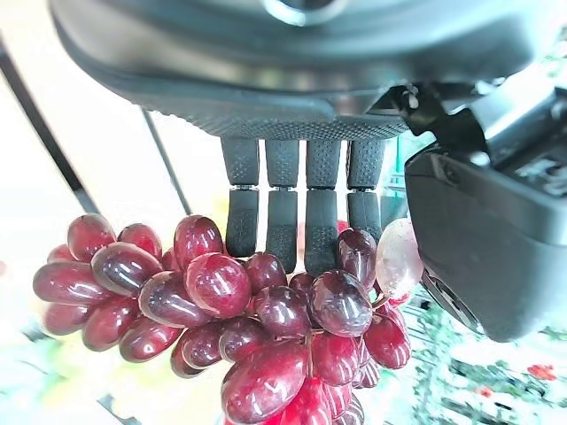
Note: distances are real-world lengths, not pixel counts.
| pixel 229,331 to pixel 306,328 straight line | 24 millimetres |
| camera depth of pixel 240,380 | 75 millimetres |
| viewer distance to pixel 229,331 | 82 millimetres |
| more distant of pixel 306,328 / pixel 38,16 | Pixel 38,16 |
| measured depth of pixel 116,334 | 98 millimetres |
| sensor-to-pixel 337,21 distance | 38 millimetres |
| sensor-to-pixel 329,309 distance | 74 millimetres |
